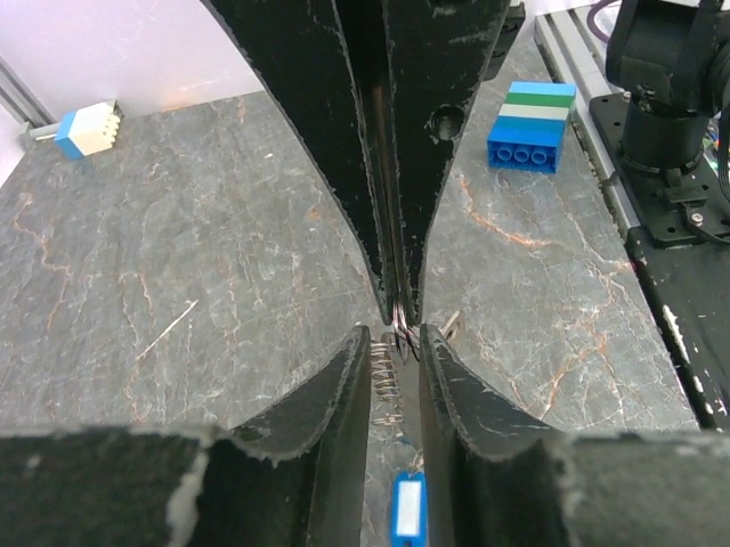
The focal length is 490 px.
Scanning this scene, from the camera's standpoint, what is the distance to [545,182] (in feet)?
1.444

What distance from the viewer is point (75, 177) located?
63.8cm

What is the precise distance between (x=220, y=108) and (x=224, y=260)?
28.0 centimetres

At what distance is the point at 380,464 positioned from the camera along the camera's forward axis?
1.055ft

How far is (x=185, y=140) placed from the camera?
0.632 metres

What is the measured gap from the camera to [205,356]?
0.415m

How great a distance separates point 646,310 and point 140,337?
412 mm

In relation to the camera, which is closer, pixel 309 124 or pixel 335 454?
pixel 335 454

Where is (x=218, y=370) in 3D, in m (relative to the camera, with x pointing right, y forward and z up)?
(-0.116, 0.401, -0.078)

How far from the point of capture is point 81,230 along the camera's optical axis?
56.5 cm

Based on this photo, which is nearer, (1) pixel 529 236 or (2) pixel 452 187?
(1) pixel 529 236

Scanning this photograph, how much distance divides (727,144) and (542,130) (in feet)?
0.475

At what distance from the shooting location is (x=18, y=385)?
444 millimetres

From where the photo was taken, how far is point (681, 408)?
0.962 ft

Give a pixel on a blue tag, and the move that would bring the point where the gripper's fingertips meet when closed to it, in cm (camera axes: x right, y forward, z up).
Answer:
(407, 519), offset (1.6, 13.4, -12.3)

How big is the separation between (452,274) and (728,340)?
0.652 ft

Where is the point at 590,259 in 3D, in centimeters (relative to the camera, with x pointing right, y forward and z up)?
(17.8, 37.7, 1.1)

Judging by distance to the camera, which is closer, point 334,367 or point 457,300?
point 334,367

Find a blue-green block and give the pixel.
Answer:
(532, 124)

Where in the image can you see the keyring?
(400, 332)
